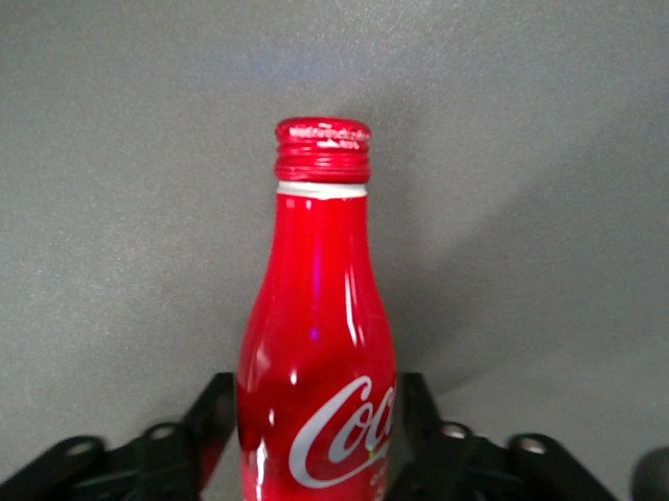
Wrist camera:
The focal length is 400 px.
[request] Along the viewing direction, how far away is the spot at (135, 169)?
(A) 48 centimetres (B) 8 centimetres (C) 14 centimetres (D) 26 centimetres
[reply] C
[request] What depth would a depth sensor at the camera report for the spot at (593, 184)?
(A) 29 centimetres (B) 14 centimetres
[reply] B
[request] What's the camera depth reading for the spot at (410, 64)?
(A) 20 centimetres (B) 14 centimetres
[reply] B
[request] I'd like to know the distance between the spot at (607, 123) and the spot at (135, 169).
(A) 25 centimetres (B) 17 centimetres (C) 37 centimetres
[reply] B
